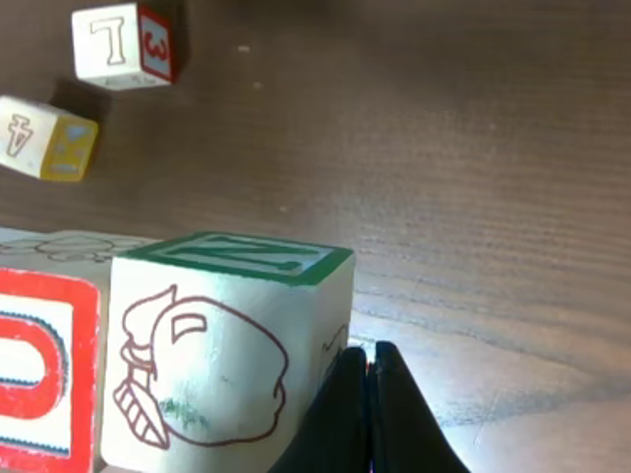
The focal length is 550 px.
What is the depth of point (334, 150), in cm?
24.2
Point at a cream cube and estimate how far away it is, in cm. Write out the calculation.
Location: (121, 36)
Edge pixels: (74, 52), (174, 41)
Span in pixels = √((174 - 74)² + (52 - 41)²) = 101 px
Actual span ≈ 4.2 cm
Depth = focal length · actual span / span in pixels = 550 · 4.2 / 101 = 22.9 cm
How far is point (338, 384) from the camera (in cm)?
7.7
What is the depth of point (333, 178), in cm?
24.2
